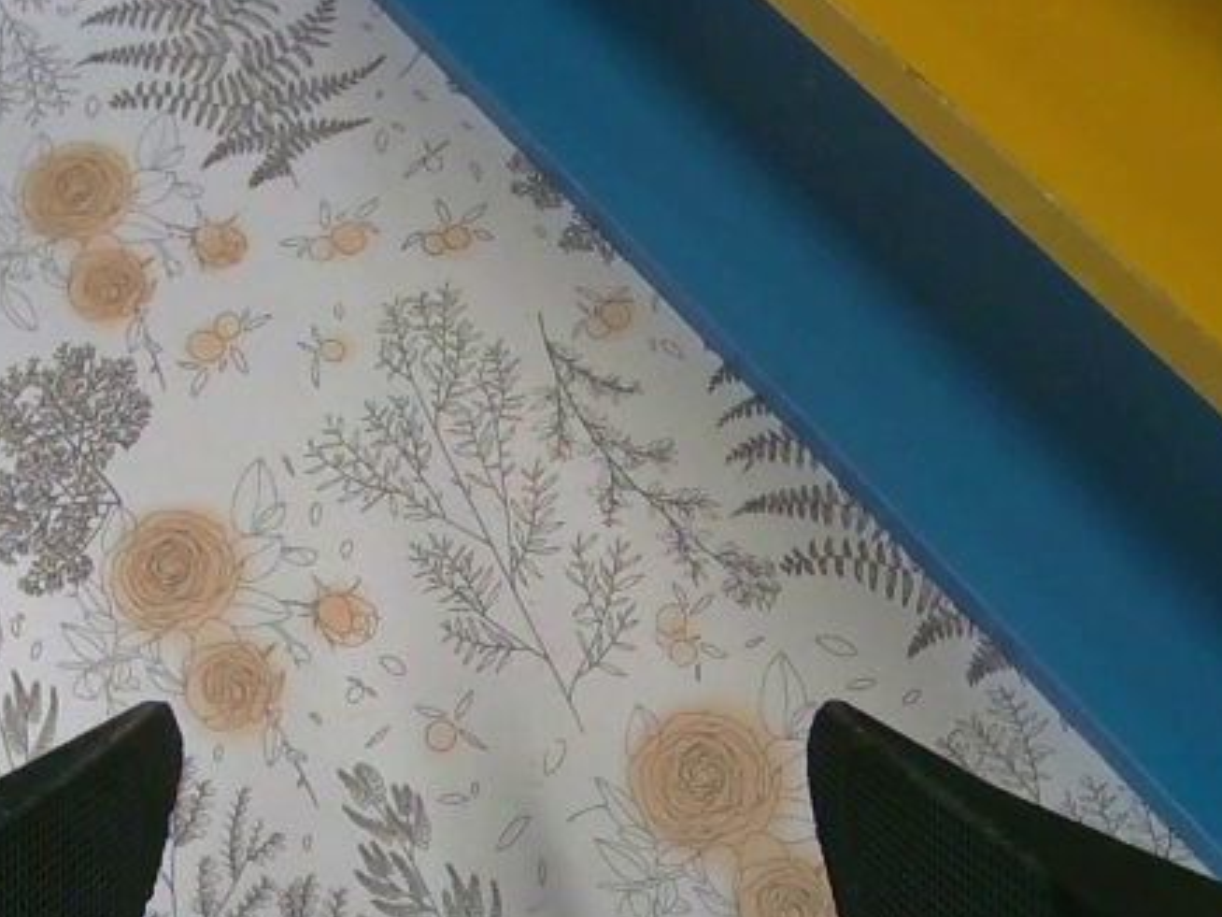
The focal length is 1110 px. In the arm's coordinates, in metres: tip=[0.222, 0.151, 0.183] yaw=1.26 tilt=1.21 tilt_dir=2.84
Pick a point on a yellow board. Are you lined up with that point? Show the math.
Yellow board: pixel (1156, 77)
Spot straight below the gripper: (498, 856)
Gap right in the image ~ 0.131 m
Gap up in the image ~ 0.136 m
Image right, in the arm's axes = (cos(yaw), sin(yaw)) = (cos(1.26), sin(1.26)) = (0.306, 0.952)
Image up, in the arm's axes = (-sin(yaw), cos(yaw)) = (-0.952, 0.306)
Move = gap right * image right + gap up * image up = 0.131 * (0.306, 0.952) + 0.136 * (-0.952, 0.306) = (-0.089, 0.166) m
New position = tip + move = (0.222, 0.151) + (-0.089, 0.166) = (0.133, 0.317) m
Distance to move = sqrt((-0.089)**2 + 0.166**2) = 0.188 m
Lined up (within 0.02 m)? 0.188 >= 0.02, so no
